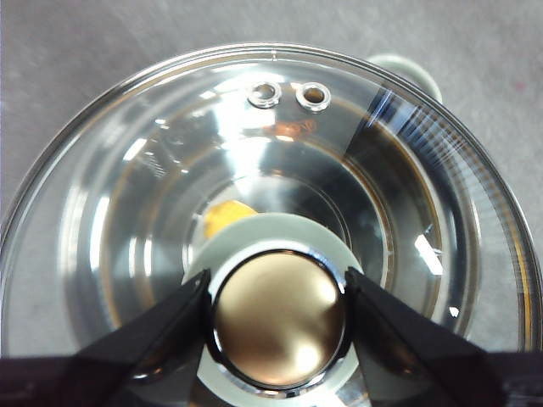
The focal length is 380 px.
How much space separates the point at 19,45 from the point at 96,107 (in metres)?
0.325

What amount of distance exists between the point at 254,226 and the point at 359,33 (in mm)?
365

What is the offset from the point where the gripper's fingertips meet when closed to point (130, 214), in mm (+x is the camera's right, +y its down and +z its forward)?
(-69, -22, 47)

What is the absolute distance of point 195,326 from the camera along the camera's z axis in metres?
0.107

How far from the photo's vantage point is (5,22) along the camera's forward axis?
39.8cm

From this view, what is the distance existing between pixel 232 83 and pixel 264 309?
11.0cm

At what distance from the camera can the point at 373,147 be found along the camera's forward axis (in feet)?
0.623

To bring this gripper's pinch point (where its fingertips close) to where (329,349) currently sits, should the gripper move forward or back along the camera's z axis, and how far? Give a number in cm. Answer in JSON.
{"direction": "back", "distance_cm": 2.6}

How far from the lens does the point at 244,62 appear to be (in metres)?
0.172

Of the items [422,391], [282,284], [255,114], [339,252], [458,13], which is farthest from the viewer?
[458,13]

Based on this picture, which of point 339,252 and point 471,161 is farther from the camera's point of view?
point 471,161

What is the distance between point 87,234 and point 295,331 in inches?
4.26

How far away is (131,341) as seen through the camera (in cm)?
8.5

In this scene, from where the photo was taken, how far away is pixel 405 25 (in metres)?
0.427

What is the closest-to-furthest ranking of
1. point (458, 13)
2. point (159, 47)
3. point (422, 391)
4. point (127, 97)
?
point (422, 391), point (127, 97), point (159, 47), point (458, 13)

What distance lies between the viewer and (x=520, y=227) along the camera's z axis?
16.7 cm

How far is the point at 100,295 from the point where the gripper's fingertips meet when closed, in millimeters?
87

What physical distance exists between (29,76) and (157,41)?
131 millimetres

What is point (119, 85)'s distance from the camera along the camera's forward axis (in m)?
0.160

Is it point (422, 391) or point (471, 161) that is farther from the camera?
point (471, 161)

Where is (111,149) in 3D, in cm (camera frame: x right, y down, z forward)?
(-7.2, -2.3, 16.6)

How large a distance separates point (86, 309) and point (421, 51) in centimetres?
40.8

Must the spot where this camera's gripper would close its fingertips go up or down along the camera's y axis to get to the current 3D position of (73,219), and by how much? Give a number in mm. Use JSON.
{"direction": "up", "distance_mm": 20}

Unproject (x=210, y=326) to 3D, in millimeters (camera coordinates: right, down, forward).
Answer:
(-19, 35, 109)

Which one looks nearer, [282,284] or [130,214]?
[282,284]

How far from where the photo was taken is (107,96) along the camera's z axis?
0.523ft

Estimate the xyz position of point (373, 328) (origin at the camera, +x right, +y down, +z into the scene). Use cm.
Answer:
(2.5, 3.2, 10.0)
